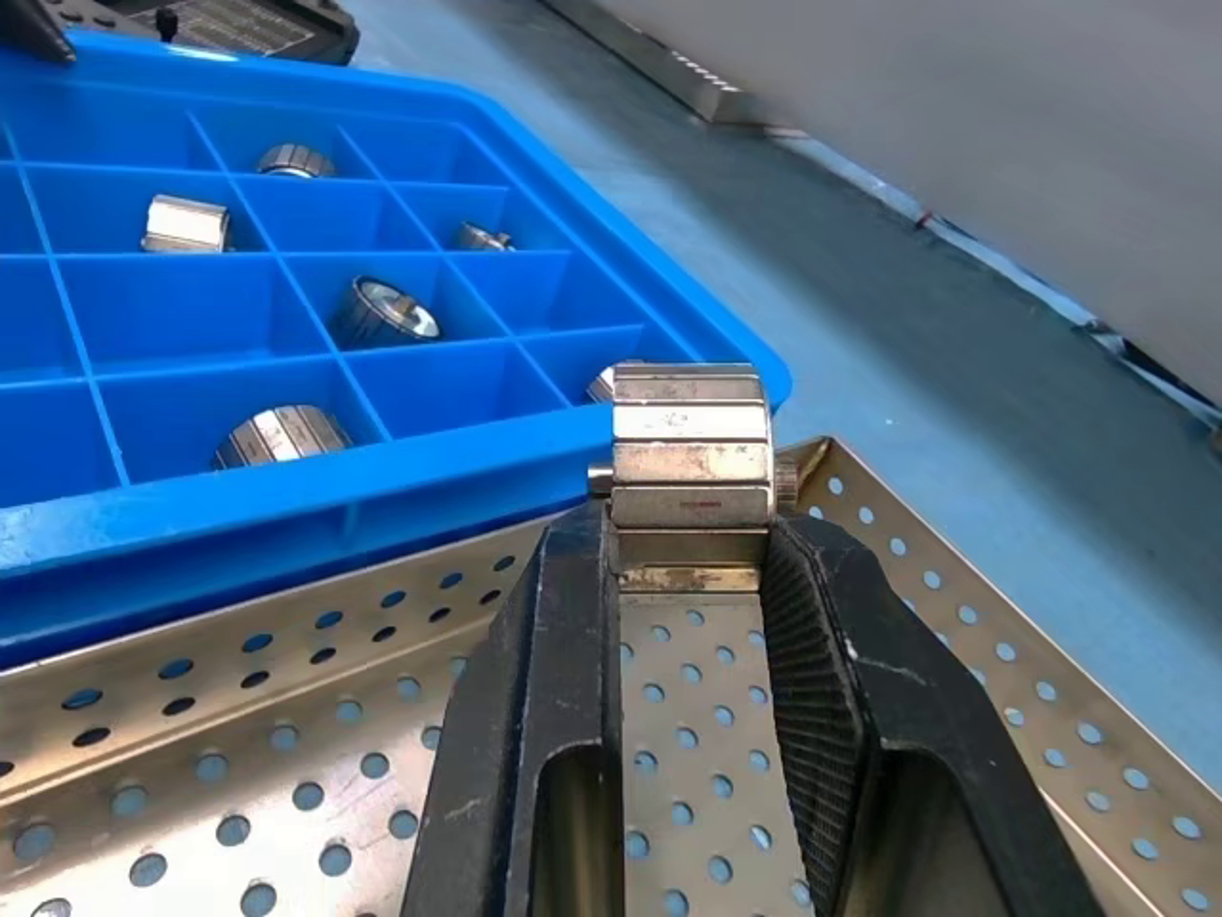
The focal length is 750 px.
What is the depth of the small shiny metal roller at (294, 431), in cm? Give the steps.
True size ≈ 2.6 cm
Endpoints: (220, 446), (336, 423)
Size in pixels = √((336 − 220)² + (446 − 423)²) = 118 px
Depth = focal length × true size / size in pixels = 750 × 2.6 / 118 = 16.5 cm
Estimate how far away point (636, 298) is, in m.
0.263
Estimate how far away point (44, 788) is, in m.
0.138
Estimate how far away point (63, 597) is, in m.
0.126
